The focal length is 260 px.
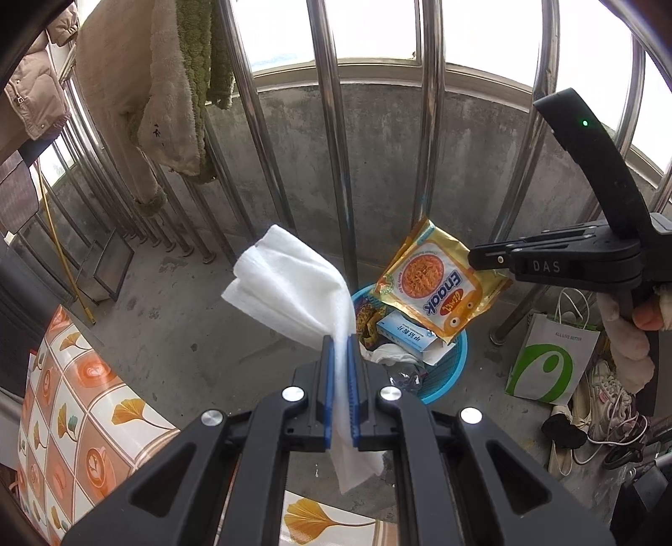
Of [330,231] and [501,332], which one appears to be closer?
[501,332]

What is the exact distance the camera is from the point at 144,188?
509 mm

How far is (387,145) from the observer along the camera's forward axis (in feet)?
1.581

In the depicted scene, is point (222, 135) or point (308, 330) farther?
point (222, 135)

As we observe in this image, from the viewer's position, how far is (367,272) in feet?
2.567

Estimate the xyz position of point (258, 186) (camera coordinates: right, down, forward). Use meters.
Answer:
(-0.231, -0.286, 0.708)

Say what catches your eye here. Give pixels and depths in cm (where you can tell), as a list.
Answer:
- orange leaf-patterned cloth (80, 403)
- blue plastic basket (456, 361): 41.8 cm
- white paper tissue (290, 290): 12.9 cm
- white-and-green paper bag (546, 361): 45.4 cm

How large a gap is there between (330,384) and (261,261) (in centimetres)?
7.6

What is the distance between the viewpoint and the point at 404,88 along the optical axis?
36.7 cm

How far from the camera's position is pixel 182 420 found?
1.801 ft

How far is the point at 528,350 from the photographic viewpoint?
493mm

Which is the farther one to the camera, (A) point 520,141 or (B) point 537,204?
(B) point 537,204

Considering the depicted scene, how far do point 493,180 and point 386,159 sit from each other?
0.241m

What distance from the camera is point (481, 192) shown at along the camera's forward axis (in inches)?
18.77

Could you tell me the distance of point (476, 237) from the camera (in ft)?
1.884

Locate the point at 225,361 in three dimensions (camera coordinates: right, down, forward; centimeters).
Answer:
(-31.3, 22.6, 65.6)

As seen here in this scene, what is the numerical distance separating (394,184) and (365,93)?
224 millimetres

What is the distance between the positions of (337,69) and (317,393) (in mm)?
389
